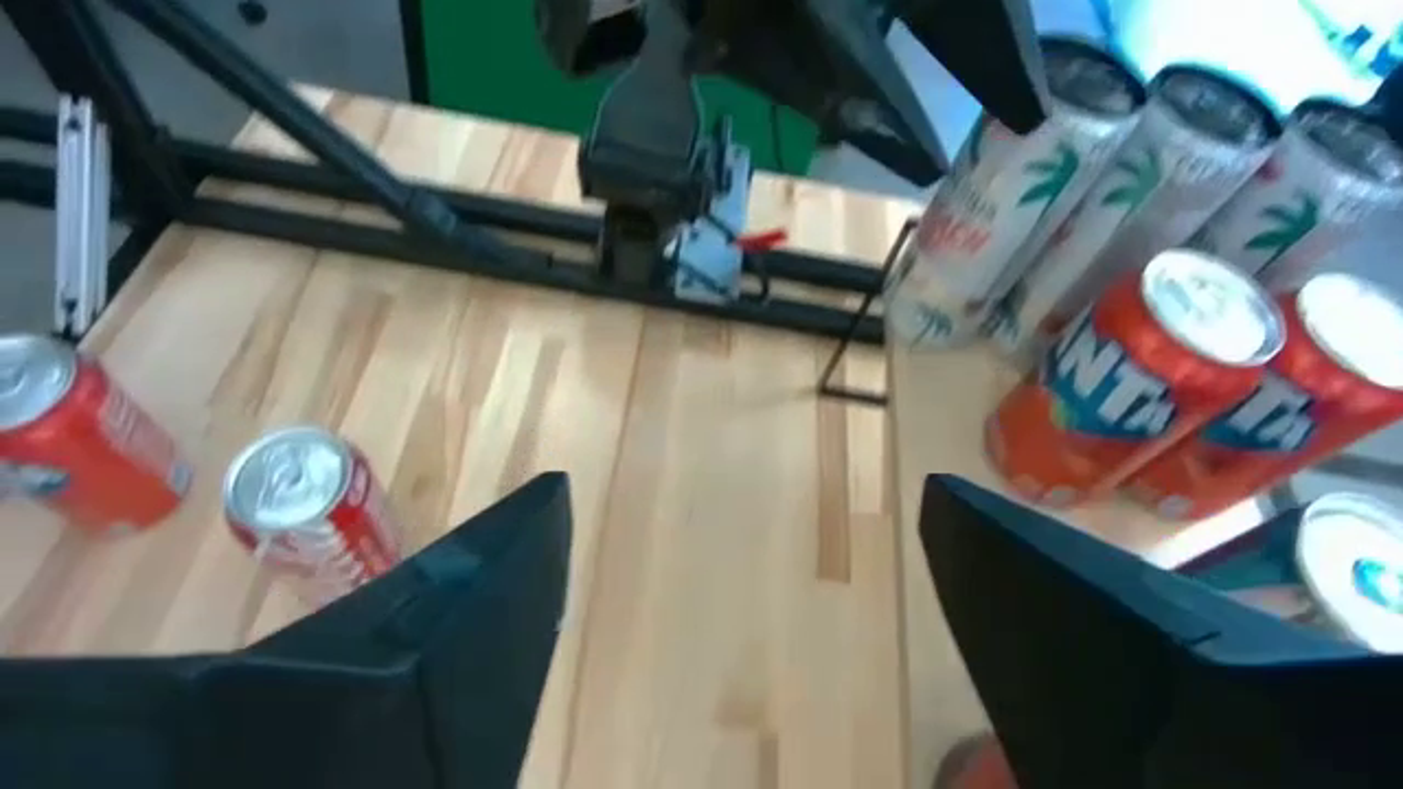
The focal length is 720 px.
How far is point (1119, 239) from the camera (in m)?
0.313
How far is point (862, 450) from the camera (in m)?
0.528
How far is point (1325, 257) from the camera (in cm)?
30.1
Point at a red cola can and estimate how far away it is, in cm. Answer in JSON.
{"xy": [310, 518], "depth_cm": 32.0}
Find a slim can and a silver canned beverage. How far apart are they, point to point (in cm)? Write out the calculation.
Slim can: pixel (90, 456), depth ≈ 35.6 cm
Silver canned beverage: pixel (1016, 185), depth ≈ 29.9 cm
Gap across the image ≈ 45.8 cm
Depth gap = 35.6 - 29.9 = 5.7 cm
Straight-line distance = √(gap across the image² + depth gap²) = √(45.8² + 5.7²) = 46.2 cm
